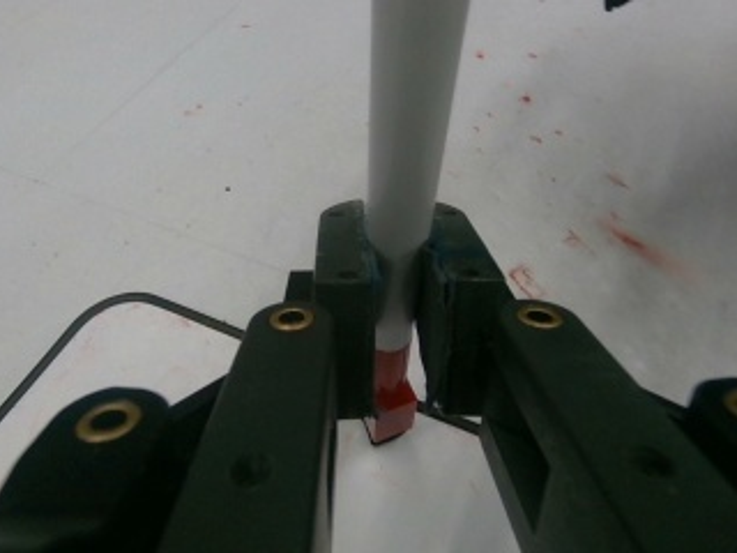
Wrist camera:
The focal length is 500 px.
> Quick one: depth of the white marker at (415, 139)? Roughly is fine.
Around 8 cm
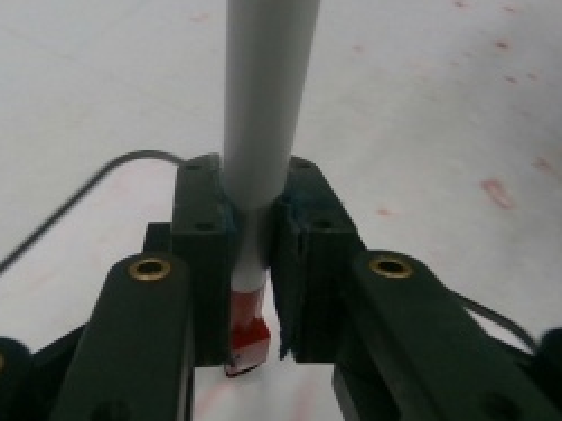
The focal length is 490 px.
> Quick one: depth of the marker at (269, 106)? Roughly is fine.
Around 8 cm
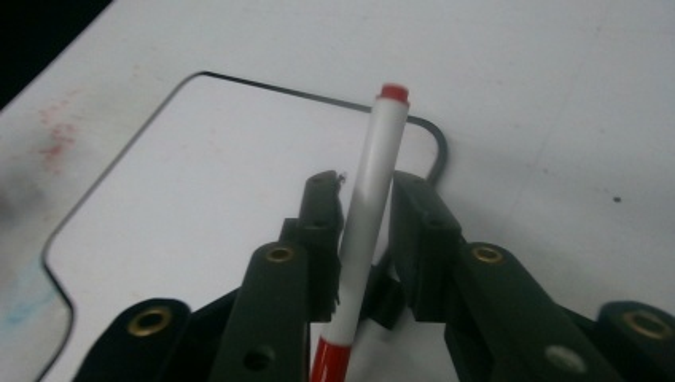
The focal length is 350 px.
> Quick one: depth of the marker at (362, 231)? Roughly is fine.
Around 9 cm
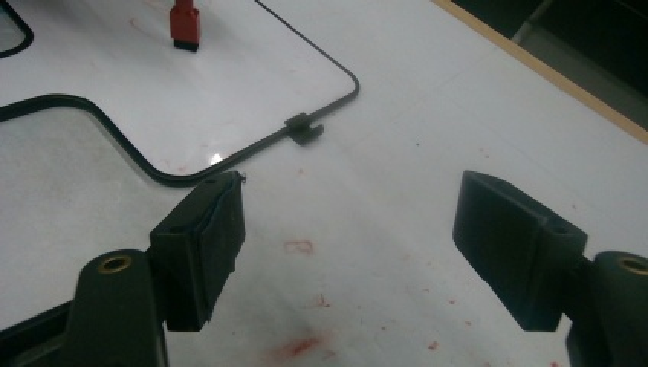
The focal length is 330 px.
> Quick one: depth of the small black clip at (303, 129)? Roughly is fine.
Around 20 cm
